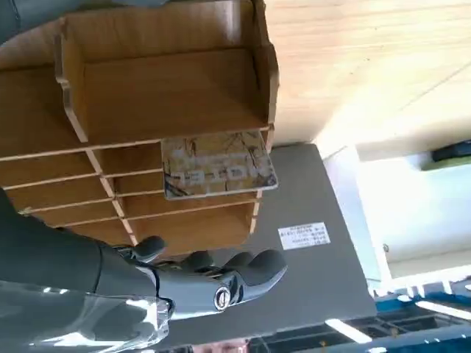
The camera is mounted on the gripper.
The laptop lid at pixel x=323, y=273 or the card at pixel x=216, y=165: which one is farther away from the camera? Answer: the laptop lid
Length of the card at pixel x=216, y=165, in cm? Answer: about 5.2 centimetres
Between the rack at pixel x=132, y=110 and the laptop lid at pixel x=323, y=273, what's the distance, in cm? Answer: about 33.0 centimetres
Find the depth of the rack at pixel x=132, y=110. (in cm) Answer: about 16.5 centimetres
